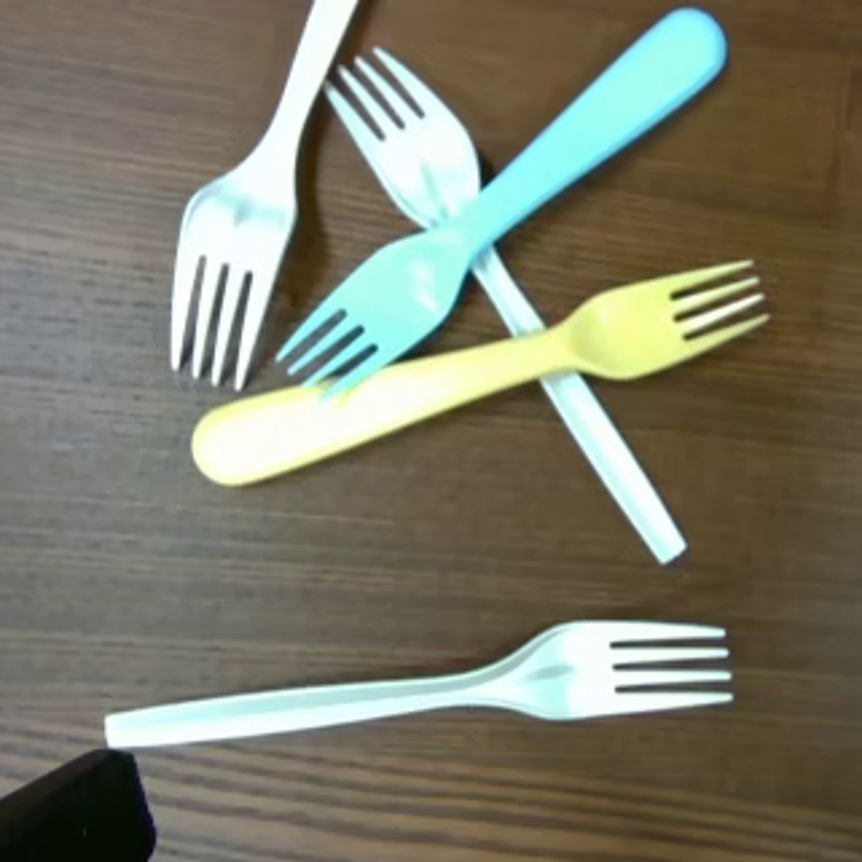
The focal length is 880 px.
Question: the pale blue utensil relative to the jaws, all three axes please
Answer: 4.6 cm left, then 1.3 cm up, then 15.7 cm forward

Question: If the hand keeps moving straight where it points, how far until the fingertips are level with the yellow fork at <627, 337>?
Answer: 16.4 cm

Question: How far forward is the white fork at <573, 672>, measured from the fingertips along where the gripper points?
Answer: 12.3 cm

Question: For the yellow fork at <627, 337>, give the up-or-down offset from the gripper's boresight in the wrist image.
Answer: 0.3 cm up

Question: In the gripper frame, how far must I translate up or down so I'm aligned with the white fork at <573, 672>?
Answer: 8.0 cm down

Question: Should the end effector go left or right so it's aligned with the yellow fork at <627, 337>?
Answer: right

